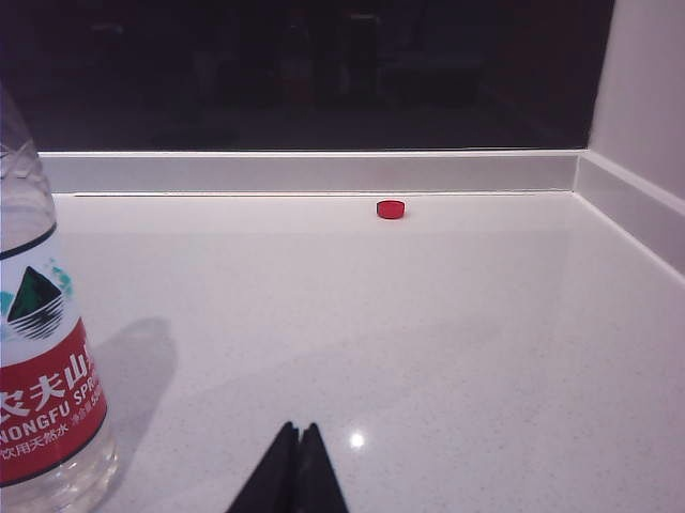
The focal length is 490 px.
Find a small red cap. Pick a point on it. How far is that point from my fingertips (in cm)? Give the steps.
Where the fingertips would meet: at (303, 444), depth ≈ 9.6 cm
Small red cap: at (391, 211), depth ≈ 57.1 cm
Ahead = object depth − fingertip depth = 57.1 − 9.6 = 47.5 cm
Right of the fingertips ≈ 5.9 cm
Down from the fingertips ≈ -8.9 cm
Distance = √(ahead² + right² + down²) = √(47.5² + 5.9² + (-8.9)²) = 48.7 cm
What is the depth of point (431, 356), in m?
0.325
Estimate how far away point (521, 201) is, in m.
0.636
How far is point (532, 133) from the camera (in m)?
0.652
